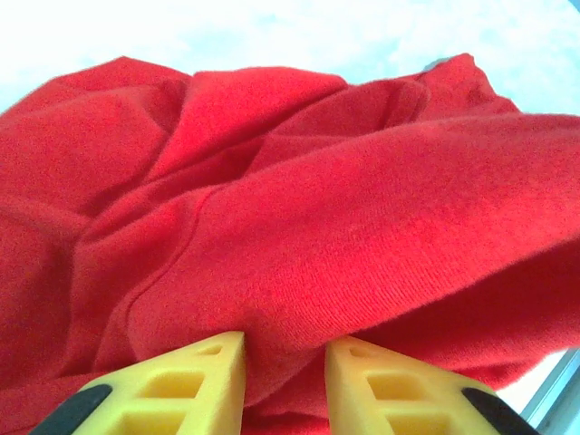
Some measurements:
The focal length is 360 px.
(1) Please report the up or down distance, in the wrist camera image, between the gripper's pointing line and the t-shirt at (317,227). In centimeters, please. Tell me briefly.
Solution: Around 3.1 cm up, I think.
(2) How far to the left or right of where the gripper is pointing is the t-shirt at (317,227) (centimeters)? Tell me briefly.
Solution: 0.8 cm right to line up with the t-shirt at (317,227).
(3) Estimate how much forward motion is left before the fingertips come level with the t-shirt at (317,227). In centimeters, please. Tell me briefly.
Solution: Estimated 1.1 cm.
